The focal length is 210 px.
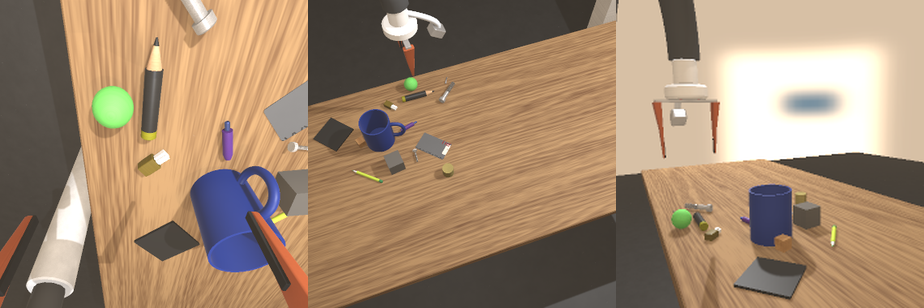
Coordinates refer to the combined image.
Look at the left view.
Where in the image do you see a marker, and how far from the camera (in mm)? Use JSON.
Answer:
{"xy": [152, 94], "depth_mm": 200}

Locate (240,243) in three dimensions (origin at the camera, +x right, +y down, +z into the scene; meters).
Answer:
(0.108, 0.113, 0.276)

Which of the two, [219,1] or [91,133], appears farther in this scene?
[91,133]

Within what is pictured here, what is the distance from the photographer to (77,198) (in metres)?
0.544

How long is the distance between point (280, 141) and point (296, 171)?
5.7cm

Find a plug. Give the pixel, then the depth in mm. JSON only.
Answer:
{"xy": [152, 163], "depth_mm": 252}

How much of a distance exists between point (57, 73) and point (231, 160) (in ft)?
2.663

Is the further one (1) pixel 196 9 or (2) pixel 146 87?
(2) pixel 146 87

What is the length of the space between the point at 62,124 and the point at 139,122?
0.839m

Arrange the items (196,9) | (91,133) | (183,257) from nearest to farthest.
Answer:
(196,9), (91,133), (183,257)

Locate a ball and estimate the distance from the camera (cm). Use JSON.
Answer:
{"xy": [112, 107], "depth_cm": 18.3}

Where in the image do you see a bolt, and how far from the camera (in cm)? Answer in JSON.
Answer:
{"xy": [295, 146], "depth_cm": 25.5}

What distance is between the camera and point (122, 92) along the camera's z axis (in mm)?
190

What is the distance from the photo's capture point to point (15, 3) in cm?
69.5

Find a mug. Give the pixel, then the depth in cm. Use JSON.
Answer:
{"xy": [227, 214], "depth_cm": 22.7}

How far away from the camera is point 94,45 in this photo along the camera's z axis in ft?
0.617

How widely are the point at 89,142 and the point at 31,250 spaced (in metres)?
1.674

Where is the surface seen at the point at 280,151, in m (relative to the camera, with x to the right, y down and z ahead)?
(0.155, -0.004, 0.271)

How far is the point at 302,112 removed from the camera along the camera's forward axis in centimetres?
24.2

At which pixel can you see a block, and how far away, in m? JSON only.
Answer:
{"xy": [301, 192], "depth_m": 0.259}

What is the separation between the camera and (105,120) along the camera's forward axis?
18.9 centimetres

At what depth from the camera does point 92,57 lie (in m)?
0.194

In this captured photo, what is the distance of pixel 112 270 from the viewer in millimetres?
413
